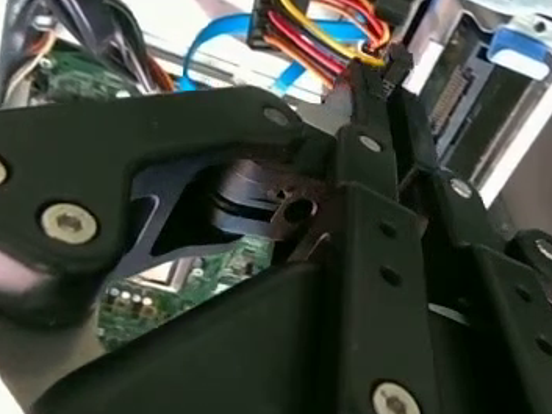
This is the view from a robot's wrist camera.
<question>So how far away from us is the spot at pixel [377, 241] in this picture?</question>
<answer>Looks like 9.3 cm.</answer>
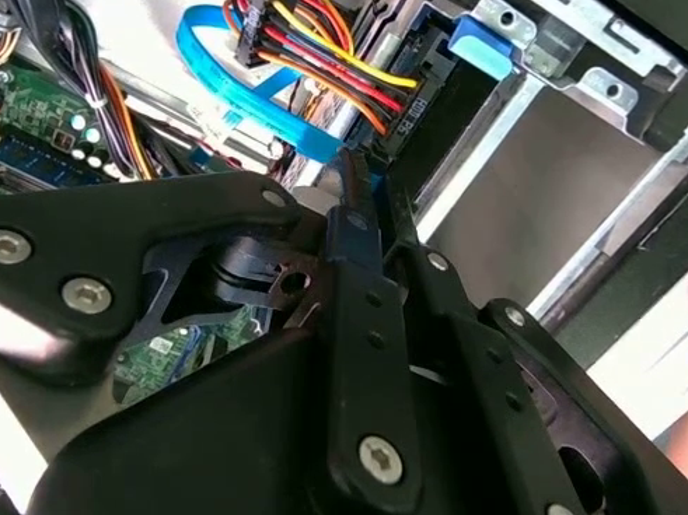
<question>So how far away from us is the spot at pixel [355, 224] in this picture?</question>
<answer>Looks like 12.3 cm.</answer>
